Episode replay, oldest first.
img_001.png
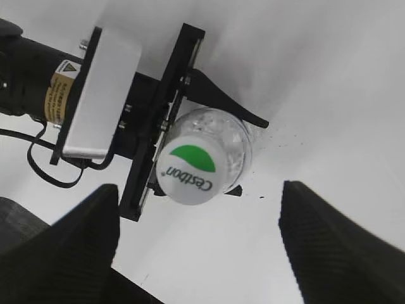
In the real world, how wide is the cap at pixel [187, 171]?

Approx. 31 mm.

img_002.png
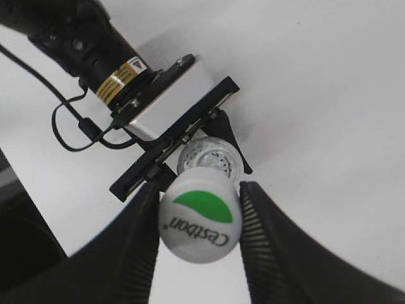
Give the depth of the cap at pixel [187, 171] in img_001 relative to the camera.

Approx. 136 mm.

